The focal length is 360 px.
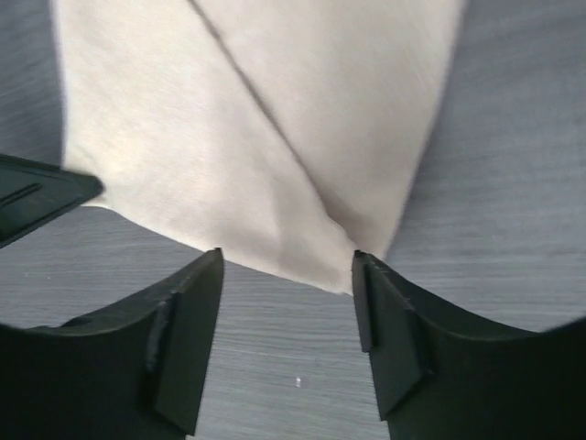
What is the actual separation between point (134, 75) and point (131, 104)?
0.02 meters

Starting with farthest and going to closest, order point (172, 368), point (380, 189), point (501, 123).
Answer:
point (380, 189), point (501, 123), point (172, 368)

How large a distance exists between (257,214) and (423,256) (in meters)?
0.10

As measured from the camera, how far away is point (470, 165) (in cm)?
17.0

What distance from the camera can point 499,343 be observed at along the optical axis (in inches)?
1.87

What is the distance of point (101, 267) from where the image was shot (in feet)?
0.96

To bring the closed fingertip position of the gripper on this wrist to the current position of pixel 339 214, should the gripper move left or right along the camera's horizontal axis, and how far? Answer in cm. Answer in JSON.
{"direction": "right", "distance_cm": 2.8}

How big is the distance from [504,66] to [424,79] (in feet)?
0.11

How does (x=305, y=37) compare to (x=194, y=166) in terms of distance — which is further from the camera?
(x=194, y=166)

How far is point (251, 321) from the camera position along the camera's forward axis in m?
0.25

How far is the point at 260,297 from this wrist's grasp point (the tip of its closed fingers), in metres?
0.10

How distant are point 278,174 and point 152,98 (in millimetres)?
97

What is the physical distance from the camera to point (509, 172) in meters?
0.16

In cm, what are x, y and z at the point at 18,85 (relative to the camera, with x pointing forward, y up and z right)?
(28.0, 10.5, -21.7)

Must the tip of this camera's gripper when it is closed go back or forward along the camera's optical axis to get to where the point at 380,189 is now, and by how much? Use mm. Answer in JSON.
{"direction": "forward", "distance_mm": 39}

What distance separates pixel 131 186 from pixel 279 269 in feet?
0.39

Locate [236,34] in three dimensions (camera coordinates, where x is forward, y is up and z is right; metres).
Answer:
(0.195, 0.101, -0.032)

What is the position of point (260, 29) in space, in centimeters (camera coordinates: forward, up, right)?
(19.0, 10.1, -1.8)

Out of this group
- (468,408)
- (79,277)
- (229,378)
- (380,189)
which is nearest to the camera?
(468,408)

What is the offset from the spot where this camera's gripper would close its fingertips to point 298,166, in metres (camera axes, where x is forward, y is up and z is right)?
(0.049, 0.047, 0.005)

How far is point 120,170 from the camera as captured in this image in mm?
244

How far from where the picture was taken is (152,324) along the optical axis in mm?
79

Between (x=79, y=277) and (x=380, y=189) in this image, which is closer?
(x=380, y=189)

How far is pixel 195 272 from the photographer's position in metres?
0.12

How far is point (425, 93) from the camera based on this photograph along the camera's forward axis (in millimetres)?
166

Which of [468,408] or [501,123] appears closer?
[468,408]

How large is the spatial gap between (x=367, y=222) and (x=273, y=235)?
0.184 ft
